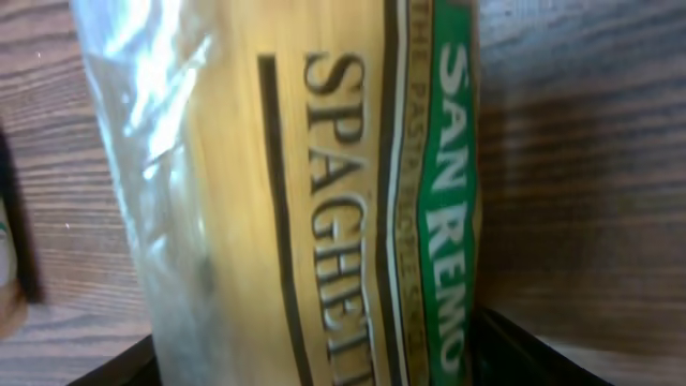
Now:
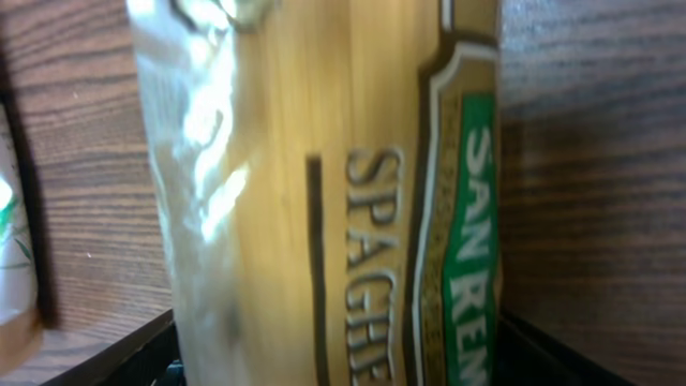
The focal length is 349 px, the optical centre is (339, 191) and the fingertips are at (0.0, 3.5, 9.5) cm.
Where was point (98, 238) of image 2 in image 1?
[75, 207]
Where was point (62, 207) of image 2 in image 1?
[36, 176]
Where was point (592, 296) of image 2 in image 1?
[575, 240]
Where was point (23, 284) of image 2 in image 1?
[1, 257]
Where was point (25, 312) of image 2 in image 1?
[6, 284]
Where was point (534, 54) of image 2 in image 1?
out of view
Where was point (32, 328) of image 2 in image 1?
[15, 302]
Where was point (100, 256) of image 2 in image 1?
[78, 226]
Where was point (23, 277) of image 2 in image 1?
[0, 249]
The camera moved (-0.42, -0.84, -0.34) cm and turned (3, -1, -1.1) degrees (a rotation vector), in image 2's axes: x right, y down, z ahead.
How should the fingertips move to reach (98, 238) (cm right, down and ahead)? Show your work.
In image 1: (75, 207)
Lens distortion: small
Without the rotation = (75, 207) rotated by (-3, 1, 1.1) degrees = (83, 220)
Parallax in y = 220 - 238 = -18 px
Pixels from centre = 220 - 191 = 29 px
Depth = (focal length * move down - pixels from centre * move ahead) / parallax = (349 * (-0.84) - 29 * (-0.34)) / (-18) = (-293.16 - (-9.86)) / (-18) = -283.3 / (-18) = 15.7 cm
Right of the camera ~ -11.0 cm
Down from the camera ~ 2.1 cm
From the fingertips = (right, down, depth) - fingertips = (-11.0, 2.1, 15.7) - (0.0, 3.5, 9.5) = (-11.0, -1.4, 6.2) cm
Between the fingers? no
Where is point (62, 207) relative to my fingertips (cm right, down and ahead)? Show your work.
In image 1: (36, 176)
Lens distortion: small
Without the rotation = (36, 176) rotated by (-3, 1, 1.1) degrees = (47, 189)
Parallax in y = 189 - 207 = -18 px
Pixels from centre = 189 - 191 = -2 px
Depth = (focal length * move down - pixels from centre * move ahead) / parallax = (349 * (-0.84) - (-2) * (-0.34)) / (-18) = (-293.16 - 0.68) / (-18) = -293.84 / (-18) = 16.3 cm
Right of the camera ~ -13.1 cm
Down from the camera ~ 0.8 cm
From the fingertips = (right, down, depth) - fingertips = (-13.1, 0.8, 16.3) - (0.0, 3.5, 9.5) = (-13.1, -2.7, 6.8) cm
Between the fingers? no
